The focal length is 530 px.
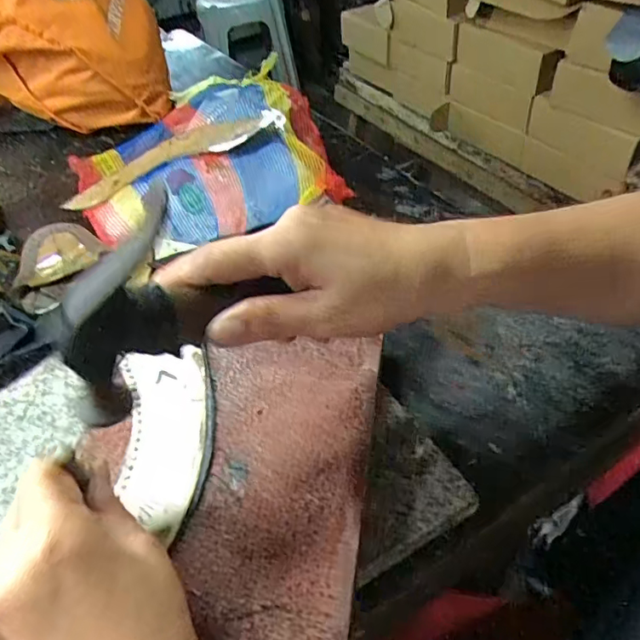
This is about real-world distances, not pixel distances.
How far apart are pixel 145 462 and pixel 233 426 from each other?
0.054 m

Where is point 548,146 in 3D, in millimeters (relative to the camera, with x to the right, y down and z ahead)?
(398, -302, 931)

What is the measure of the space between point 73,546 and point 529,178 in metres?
1.020

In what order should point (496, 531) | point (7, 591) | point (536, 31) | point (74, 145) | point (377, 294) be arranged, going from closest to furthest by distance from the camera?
point (7, 591) < point (377, 294) < point (496, 531) < point (74, 145) < point (536, 31)

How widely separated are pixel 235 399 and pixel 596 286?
218mm

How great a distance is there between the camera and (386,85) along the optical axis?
133.1 cm

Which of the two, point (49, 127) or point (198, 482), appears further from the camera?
point (49, 127)

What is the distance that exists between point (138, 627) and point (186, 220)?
385 mm

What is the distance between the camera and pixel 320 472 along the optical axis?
300mm

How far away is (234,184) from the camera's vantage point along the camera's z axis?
51.7 centimetres

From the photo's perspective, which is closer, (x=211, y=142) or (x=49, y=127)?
(x=211, y=142)

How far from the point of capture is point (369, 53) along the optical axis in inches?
52.48

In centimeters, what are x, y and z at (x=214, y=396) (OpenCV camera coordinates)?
(-6.8, 4.9, 34.3)

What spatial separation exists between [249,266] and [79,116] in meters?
0.604

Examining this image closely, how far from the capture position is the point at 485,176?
3.679 ft

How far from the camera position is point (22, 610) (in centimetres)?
18.7

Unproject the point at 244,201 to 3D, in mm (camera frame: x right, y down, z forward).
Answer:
(-72, -113, 510)

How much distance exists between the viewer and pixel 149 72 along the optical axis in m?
0.756

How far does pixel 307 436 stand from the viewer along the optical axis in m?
0.318

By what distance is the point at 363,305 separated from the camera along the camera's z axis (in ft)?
0.781

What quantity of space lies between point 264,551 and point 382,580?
73 millimetres

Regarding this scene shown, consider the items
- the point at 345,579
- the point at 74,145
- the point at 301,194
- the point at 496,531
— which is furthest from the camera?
the point at 74,145

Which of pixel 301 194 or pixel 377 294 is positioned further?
pixel 301 194
